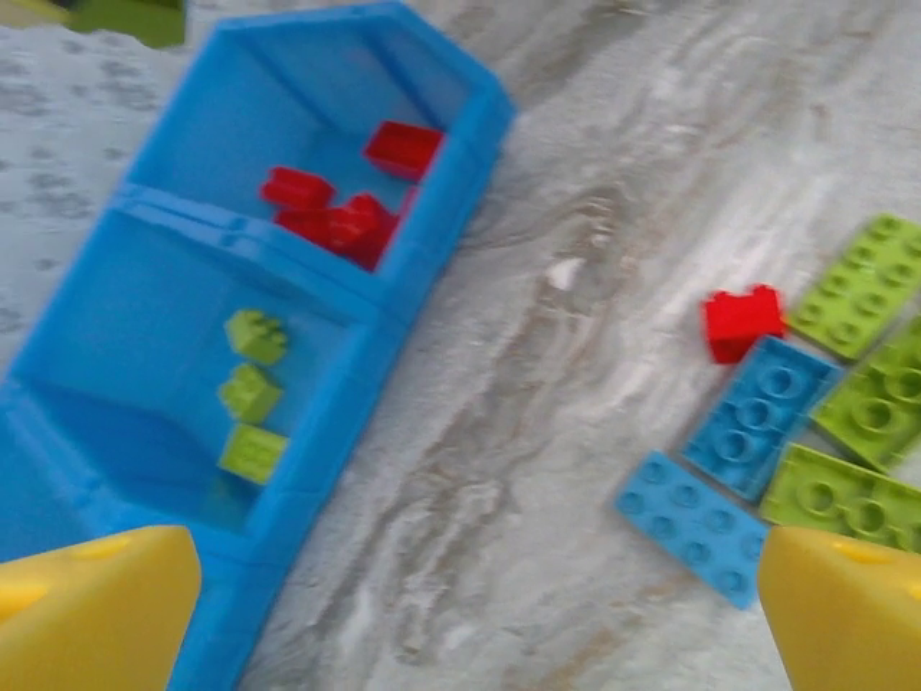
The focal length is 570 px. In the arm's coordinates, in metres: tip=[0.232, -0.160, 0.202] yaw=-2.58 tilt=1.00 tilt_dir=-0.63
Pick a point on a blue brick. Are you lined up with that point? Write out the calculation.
Blue brick: pixel (685, 517)
Going straight down, the gripper lands at: (700, 595)
Offset right in the image ≈ 0.003 m
Offset up in the image ≈ 0.029 m
Image right, in the arm's axes = (cos(yaw), sin(yaw)) = (cos(-2.58), sin(-2.58)) = (-0.846, -0.533)
Image up, in the arm's axes = (-sin(yaw), cos(yaw)) = (0.533, -0.846)
Move = offset right × image right + offset up × image up = 0.003 × (-0.846, -0.533) + 0.029 × (0.533, -0.846) = (0.013, -0.026) m
Target = tip + move = (0.232, -0.160) + (0.013, -0.026) = (0.245, -0.186) m
Distance to move = √(0.013² + (-0.026)²) = 0.029 m
Lined up (within 0.02 m)? 0.029 ≥ 0.02, so no
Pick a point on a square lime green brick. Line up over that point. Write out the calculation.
Square lime green brick: pixel (253, 449)
Going straight down, the gripper lands at: (700, 595)
Offset right in the image ≈ -0.263 m
Offset up in the image ≈ 0.093 m
Image right, in the arm's axes = (cos(yaw), sin(yaw)) = (cos(-2.58), sin(-2.58)) = (-0.846, -0.533)
Image up, in the arm's axes = (-sin(yaw), cos(yaw)) = (0.533, -0.846)
Move = offset right × image right + offset up × image up = -0.263 × (-0.846, -0.533) + 0.093 × (0.533, -0.846) = (0.272, 0.062) m
Target = tip + move = (0.232, -0.160) + (0.272, 0.062) = (0.504, -0.098) m
Distance to move = √(0.272² + 0.062²) = 0.279 m
Lined up already (within 0.02 m)? 0.279 ≥ 0.02, so no
